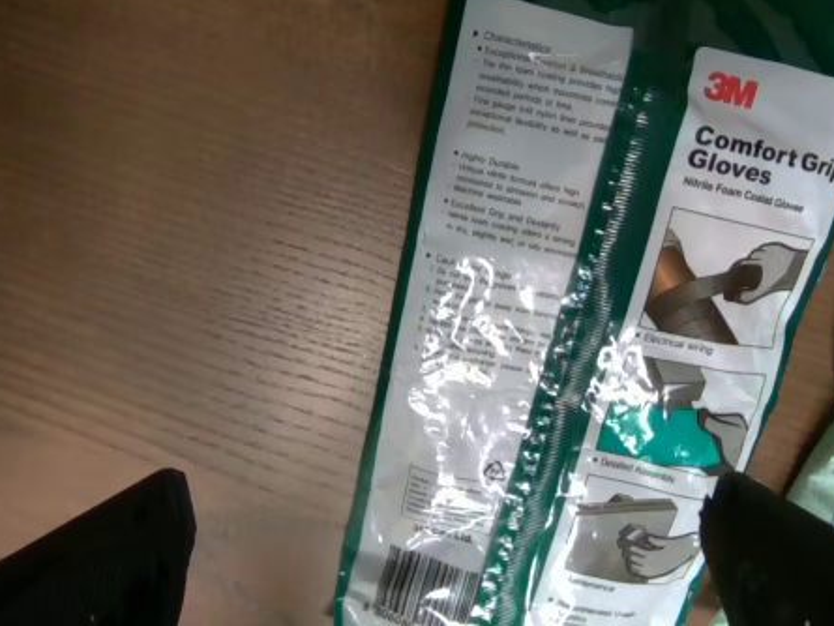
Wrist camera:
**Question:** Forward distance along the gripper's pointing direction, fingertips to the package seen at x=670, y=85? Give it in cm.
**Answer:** 11.6 cm forward.

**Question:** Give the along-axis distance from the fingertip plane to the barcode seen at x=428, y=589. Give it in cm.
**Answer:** 8.5 cm.

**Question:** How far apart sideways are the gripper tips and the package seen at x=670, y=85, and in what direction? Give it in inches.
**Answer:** Around 2.6 in right.

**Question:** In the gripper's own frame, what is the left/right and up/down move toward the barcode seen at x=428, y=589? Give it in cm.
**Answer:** Shift 0.5 cm left and 13.0 cm down.

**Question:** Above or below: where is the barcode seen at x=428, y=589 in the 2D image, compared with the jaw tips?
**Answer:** In the 2D image, the barcode seen at x=428, y=589 is below the jaw tips.

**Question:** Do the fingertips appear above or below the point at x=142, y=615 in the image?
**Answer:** In the image, the fingertips are above the point at x=142, y=615.

